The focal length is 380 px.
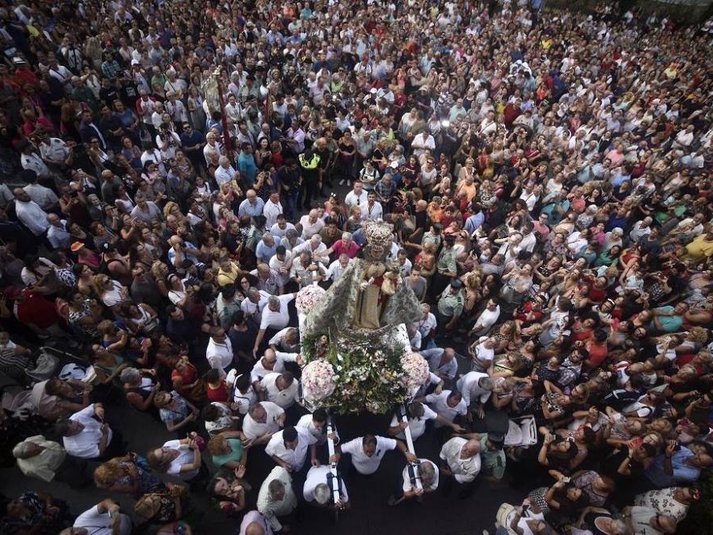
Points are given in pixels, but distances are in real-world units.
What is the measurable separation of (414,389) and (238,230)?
5.20 metres

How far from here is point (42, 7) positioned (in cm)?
1452

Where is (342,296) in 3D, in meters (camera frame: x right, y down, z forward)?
(-0.20, 0.41, 5.39)

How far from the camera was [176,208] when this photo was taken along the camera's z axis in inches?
328

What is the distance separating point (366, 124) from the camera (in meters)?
12.4

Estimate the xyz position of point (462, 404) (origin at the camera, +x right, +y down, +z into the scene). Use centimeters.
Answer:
(178, 230, 631)

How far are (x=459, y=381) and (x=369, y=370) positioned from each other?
78.3 inches

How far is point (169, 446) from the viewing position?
5.39m

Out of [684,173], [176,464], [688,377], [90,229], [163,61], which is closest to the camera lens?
[176,464]

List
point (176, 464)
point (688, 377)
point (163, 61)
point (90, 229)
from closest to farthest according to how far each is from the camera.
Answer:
1. point (176, 464)
2. point (688, 377)
3. point (90, 229)
4. point (163, 61)

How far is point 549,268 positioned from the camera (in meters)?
9.08

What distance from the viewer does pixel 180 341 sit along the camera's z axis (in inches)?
286

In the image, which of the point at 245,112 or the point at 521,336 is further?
the point at 245,112

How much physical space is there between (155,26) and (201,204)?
36.0 feet

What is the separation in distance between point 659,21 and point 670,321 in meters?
27.3

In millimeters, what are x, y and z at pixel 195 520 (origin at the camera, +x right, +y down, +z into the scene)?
(-2300, 3629, 5536)

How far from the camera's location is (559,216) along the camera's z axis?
10.7 metres

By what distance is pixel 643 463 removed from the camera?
5587 millimetres

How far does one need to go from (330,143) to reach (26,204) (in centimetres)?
703

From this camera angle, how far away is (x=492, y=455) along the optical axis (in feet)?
19.2

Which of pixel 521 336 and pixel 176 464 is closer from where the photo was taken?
pixel 176 464

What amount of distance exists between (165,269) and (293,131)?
5689 mm

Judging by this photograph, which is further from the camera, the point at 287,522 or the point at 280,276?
the point at 280,276
